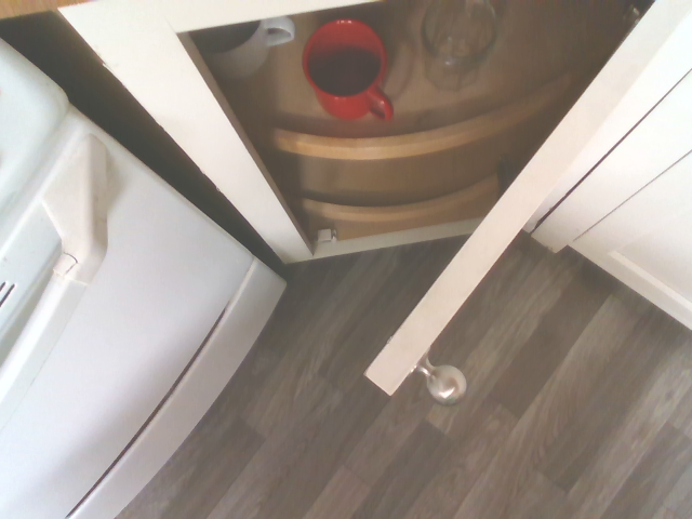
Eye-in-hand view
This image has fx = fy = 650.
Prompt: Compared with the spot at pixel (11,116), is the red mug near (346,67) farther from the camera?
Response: Yes

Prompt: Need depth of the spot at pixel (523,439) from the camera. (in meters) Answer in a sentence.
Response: Measured from the camera, the spot at pixel (523,439) is 1.089 m away.

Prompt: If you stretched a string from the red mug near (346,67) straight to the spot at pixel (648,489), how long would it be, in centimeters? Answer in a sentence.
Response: The distance of the red mug near (346,67) from the spot at pixel (648,489) is about 82.8 cm.

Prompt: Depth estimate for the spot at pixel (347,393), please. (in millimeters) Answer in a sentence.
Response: The camera is separated from the spot at pixel (347,393) by 1119 mm.

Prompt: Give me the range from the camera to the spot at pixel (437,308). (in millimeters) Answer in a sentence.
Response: The spot at pixel (437,308) appears at a camera distance of 357 mm.

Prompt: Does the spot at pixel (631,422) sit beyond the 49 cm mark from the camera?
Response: Yes

